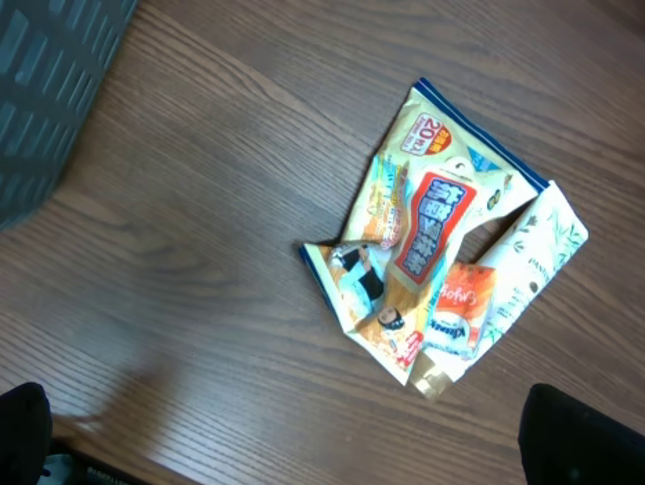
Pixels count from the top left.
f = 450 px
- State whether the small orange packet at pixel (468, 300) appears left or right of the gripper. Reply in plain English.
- I'd say right.
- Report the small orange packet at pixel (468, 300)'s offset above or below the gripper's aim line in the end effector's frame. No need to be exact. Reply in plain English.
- The up/down move of the end effector in its own frame that lines it up with the small orange packet at pixel (468, 300) is 12 centimetres down.
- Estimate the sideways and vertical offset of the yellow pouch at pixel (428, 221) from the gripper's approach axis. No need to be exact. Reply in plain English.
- The alignment correction needed for the yellow pouch at pixel (428, 221) in the gripper's own frame is 12 centimetres right and 6 centimetres down.
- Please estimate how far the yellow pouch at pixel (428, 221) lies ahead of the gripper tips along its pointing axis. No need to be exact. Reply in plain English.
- About 25 centimetres along the axis.
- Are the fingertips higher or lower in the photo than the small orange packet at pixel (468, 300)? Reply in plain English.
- The fingertips are lower in the photo.
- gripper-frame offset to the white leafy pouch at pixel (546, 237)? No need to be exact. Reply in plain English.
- Using the gripper's own axes, the move from the fingertips to the white leafy pouch at pixel (546, 237) is 23 centimetres right, 9 centimetres down and 28 centimetres forward.
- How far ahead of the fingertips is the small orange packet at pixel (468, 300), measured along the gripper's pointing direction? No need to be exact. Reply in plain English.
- Looks like 24 centimetres.
